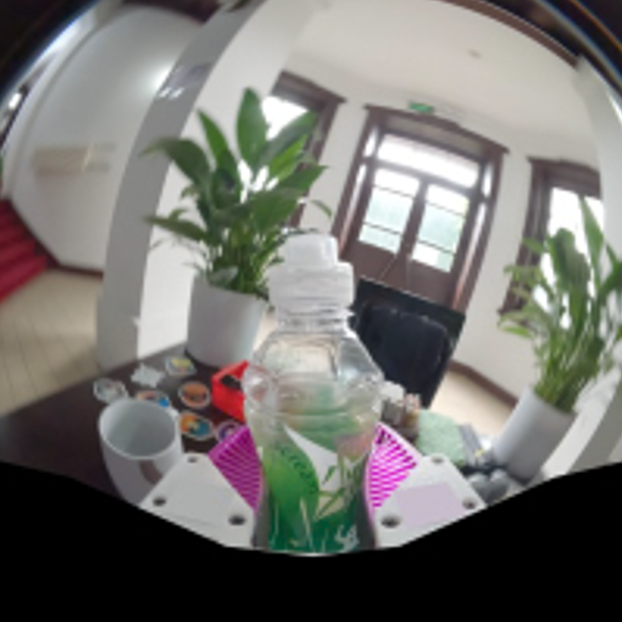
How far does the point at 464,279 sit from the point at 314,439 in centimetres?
342.6

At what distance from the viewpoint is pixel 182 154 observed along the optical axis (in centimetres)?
30.5

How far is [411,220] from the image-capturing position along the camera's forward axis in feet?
10.46

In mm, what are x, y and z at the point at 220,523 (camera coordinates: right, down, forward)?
(-26, 61, 57)

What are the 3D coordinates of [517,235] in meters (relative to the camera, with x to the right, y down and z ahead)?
(2.462, -0.890, 2.462)

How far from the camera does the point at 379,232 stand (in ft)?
11.00

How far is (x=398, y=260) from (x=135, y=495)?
352.3 centimetres

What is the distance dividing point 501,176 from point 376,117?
1.75 metres

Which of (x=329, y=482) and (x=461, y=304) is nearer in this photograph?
(x=329, y=482)

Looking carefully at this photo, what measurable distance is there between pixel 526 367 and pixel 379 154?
335.8cm

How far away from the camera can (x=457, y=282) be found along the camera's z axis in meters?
3.06

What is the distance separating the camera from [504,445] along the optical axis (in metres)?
0.40

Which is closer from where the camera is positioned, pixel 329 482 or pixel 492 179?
pixel 329 482

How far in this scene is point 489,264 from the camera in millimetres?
2686

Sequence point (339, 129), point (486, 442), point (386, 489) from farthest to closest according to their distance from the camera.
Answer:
point (339, 129)
point (486, 442)
point (386, 489)

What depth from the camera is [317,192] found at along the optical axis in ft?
10.69

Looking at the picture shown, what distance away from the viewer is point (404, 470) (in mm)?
85

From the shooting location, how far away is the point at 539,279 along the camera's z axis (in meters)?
0.47

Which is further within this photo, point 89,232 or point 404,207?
point 404,207

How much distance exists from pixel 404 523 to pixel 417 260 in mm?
3545

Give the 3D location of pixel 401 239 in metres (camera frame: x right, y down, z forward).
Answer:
(1.155, -0.917, 3.272)

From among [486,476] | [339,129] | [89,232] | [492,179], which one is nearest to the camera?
[486,476]

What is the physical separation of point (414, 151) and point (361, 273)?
184.7cm
